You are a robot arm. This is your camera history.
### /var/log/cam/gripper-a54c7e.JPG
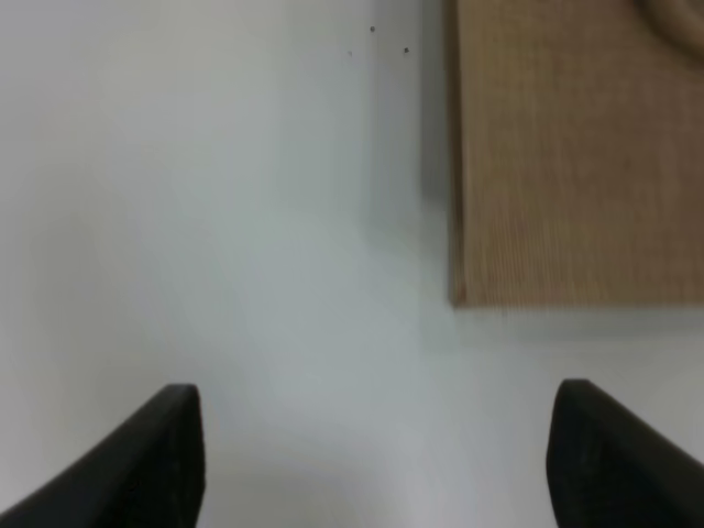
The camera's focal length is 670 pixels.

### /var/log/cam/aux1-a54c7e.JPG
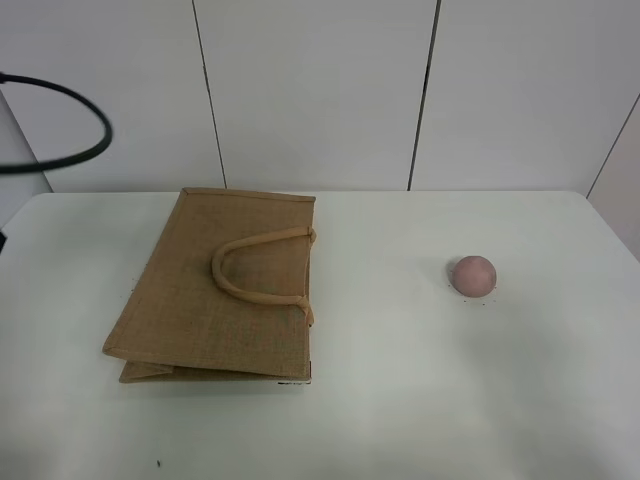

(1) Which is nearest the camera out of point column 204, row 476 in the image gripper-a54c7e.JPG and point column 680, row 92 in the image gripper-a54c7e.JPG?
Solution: point column 204, row 476 in the image gripper-a54c7e.JPG
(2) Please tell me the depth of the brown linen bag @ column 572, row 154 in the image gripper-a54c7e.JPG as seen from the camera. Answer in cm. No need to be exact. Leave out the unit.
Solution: 35
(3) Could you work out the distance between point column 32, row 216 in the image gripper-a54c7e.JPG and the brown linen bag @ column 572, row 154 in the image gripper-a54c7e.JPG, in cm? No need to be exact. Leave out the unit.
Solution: 31
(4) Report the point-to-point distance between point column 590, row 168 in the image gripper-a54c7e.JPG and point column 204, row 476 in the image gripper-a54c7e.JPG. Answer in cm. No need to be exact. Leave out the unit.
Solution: 29
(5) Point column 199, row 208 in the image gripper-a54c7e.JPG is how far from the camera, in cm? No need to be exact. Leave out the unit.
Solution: 39
